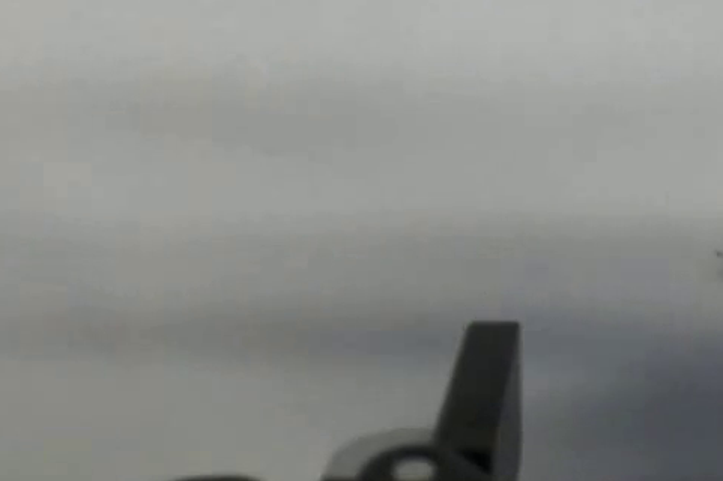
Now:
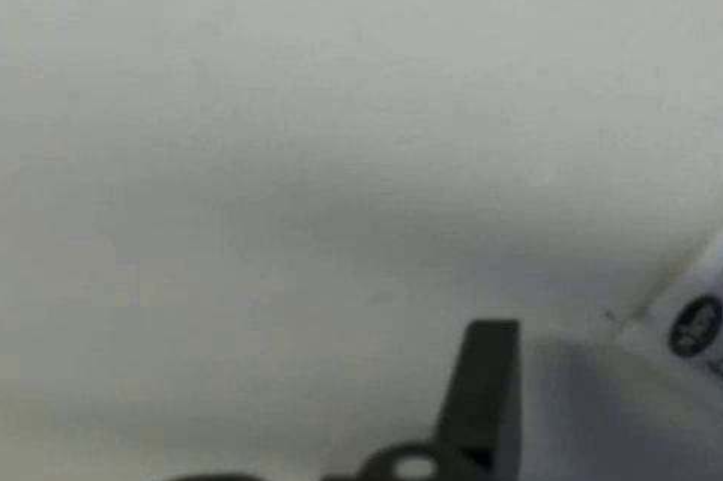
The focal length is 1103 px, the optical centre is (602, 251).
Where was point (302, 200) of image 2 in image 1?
[467, 203]
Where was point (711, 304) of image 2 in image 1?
out of view
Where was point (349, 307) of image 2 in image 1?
[508, 282]
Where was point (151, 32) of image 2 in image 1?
[335, 87]
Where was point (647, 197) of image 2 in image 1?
out of view
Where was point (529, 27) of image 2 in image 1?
[645, 39]
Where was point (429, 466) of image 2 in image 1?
on the gripper
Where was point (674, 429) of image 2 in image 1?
out of view
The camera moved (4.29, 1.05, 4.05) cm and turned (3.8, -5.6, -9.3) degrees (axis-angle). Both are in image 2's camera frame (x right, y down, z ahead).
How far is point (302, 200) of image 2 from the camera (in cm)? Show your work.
Match in image 1: (467, 203)
Lens distortion: small
Corrected for the turn = (467, 203) rotated by (-3.8, 5.6, 9.3) degrees = (579, 264)
Shift in x = 579 − 302 = 277 px
Pixels from centre = 579 − 602 = -23 px
Depth = (focal length × move right − pixels from centre × move ahead) ÷ shift = (1103 × 4.29 − (-23) × 4.05) ÷ 277 = (4731.87 − (-93.15)) ÷ 277 = 4825.02 ÷ 277 = 17.4 cm
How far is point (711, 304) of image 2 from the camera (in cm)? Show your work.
Match in image 1: out of view, so can't triangulate
Estimated depth ≈ 17.8 cm
